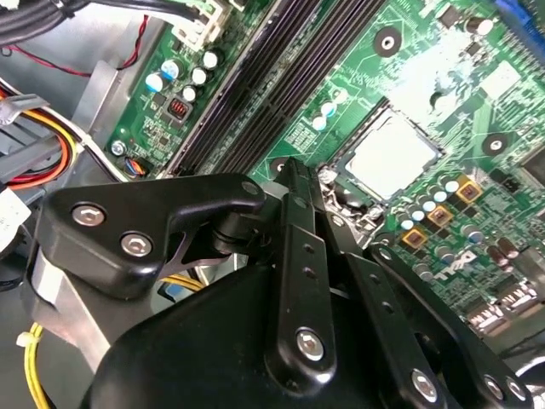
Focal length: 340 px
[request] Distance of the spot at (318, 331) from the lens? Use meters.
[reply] 0.068 meters
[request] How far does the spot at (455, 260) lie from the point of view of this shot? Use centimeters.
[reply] 20.0 centimeters
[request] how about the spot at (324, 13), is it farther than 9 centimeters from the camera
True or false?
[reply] true
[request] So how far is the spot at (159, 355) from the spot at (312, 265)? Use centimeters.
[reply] 4.4 centimeters
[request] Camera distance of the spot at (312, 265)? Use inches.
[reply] 3.4 inches
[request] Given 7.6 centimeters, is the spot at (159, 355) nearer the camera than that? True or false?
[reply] true
